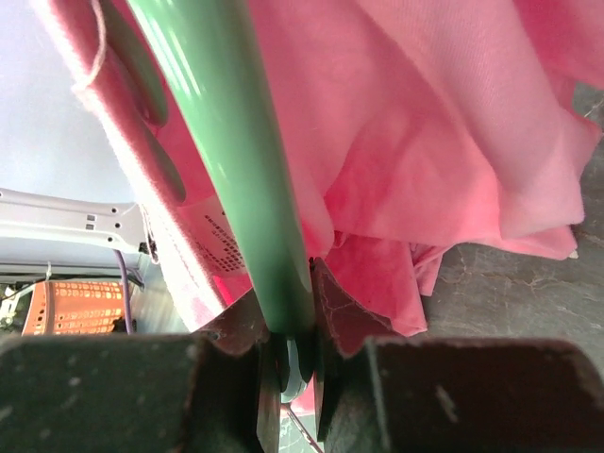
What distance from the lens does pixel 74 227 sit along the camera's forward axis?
404mm

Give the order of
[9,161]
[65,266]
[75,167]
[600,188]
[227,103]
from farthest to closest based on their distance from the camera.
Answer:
[65,266], [75,167], [9,161], [600,188], [227,103]

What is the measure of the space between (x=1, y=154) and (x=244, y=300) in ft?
2.411

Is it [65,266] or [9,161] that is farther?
[65,266]

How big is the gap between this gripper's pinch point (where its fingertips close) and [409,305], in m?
0.218

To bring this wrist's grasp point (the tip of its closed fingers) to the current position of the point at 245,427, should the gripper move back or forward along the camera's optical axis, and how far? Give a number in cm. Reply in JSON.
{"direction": "back", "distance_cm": 8.5}

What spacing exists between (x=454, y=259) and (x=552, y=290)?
0.255ft

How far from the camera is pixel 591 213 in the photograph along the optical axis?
0.260m

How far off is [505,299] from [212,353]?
31.1cm

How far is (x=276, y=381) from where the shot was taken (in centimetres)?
9.8

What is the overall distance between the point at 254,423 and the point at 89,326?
876mm

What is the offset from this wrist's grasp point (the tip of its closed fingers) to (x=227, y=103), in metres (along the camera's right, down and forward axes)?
(-0.010, -0.036, -0.093)

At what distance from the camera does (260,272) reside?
79mm

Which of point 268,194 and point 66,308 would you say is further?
point 66,308

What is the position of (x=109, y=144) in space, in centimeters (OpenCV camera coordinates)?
(-37.8, -16.2, 71.6)

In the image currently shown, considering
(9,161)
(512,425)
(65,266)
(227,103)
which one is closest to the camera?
(512,425)

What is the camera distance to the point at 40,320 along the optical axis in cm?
84.3

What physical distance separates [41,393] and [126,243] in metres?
0.451

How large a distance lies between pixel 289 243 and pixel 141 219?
42.8cm

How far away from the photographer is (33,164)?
2.152ft

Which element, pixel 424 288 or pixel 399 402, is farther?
pixel 424 288

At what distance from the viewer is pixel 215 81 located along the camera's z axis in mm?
55

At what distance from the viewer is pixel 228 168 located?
6.3 cm

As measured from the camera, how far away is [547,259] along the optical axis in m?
0.275

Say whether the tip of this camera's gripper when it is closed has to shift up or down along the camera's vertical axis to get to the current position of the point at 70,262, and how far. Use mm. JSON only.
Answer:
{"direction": "down", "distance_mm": 56}

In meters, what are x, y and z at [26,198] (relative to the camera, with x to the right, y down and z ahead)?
(-0.288, -0.030, 0.381)

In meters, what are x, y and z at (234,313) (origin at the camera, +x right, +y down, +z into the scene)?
(-0.017, 0.021, 0.090)
